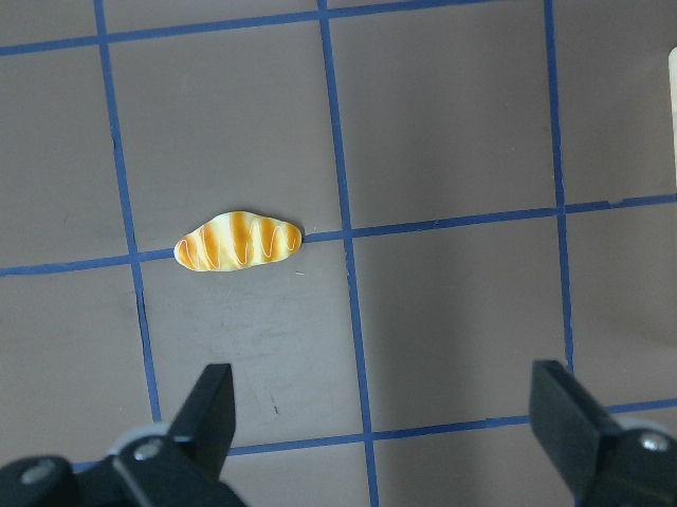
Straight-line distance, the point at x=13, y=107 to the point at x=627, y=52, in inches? roughly 26.4 inches
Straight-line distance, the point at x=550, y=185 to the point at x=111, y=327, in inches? roughly 20.4 inches
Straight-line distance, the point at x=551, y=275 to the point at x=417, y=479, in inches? roughly 11.2 inches
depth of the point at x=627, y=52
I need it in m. roughly 0.536 metres
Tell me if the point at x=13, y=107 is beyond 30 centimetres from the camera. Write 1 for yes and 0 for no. 1
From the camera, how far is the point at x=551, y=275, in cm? roughly 56.0 centimetres
